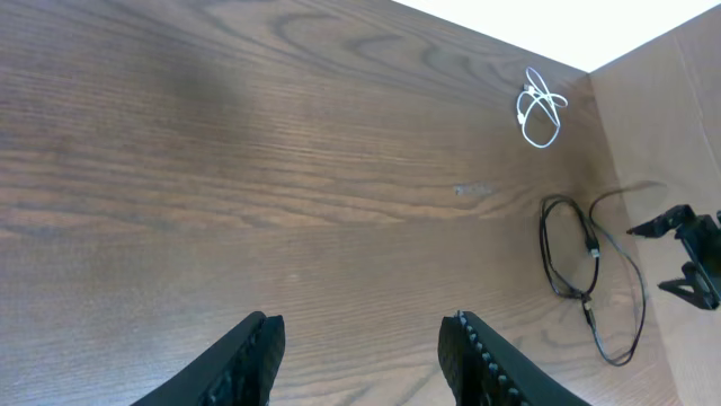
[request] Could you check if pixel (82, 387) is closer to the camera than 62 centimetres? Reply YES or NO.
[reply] YES
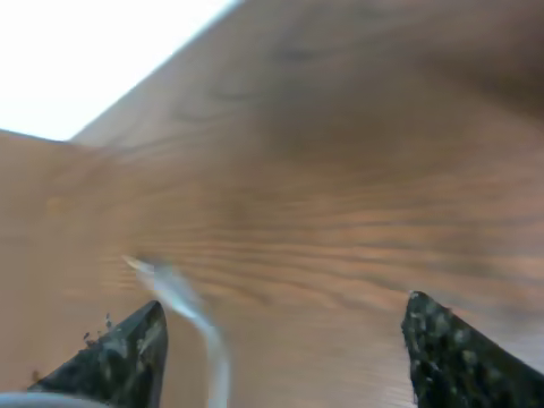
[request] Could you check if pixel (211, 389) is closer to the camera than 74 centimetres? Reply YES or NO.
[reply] YES
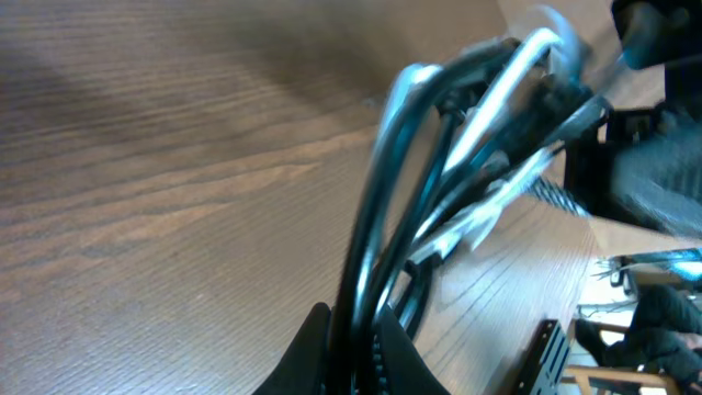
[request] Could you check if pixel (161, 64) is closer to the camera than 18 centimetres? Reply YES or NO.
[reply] NO
